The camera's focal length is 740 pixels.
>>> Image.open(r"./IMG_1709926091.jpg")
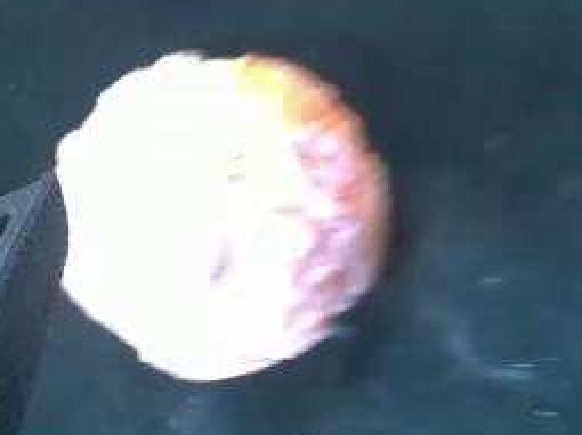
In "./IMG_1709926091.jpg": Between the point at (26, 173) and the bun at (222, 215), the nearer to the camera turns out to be the bun at (222, 215).
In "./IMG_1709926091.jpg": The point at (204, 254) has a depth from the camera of fourteen centimetres.
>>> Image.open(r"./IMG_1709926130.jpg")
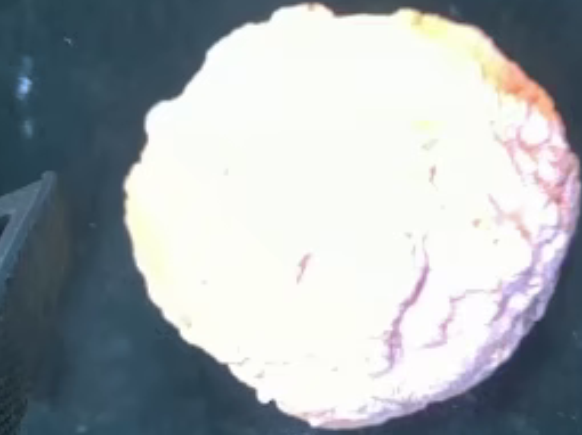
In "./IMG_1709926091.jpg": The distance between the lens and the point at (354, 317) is nineteen centimetres.
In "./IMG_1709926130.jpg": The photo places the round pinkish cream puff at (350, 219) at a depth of eleven centimetres.
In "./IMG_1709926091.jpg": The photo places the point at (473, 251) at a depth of nineteen centimetres.
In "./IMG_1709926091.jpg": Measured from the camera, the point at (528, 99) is nineteen centimetres away.
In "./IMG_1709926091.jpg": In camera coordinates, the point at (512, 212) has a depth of nineteen centimetres.
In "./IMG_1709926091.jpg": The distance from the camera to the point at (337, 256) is fifteen centimetres.
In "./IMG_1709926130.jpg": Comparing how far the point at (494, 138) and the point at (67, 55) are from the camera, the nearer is the point at (494, 138).
